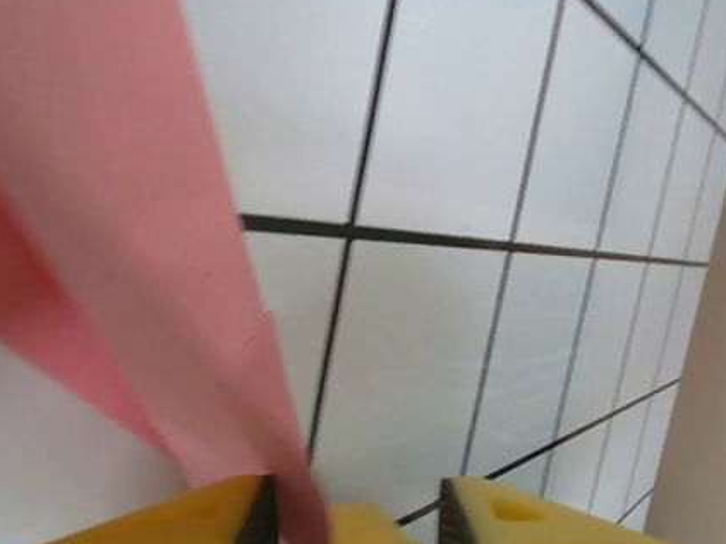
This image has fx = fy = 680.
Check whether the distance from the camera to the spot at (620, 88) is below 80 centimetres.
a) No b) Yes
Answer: b)
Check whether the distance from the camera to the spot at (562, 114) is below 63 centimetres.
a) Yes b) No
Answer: a)
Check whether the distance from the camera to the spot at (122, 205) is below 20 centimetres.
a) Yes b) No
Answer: a)
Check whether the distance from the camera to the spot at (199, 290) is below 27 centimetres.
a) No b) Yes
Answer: b)
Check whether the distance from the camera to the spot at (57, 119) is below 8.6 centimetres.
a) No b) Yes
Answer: a)
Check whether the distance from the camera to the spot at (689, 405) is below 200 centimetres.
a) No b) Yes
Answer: b)
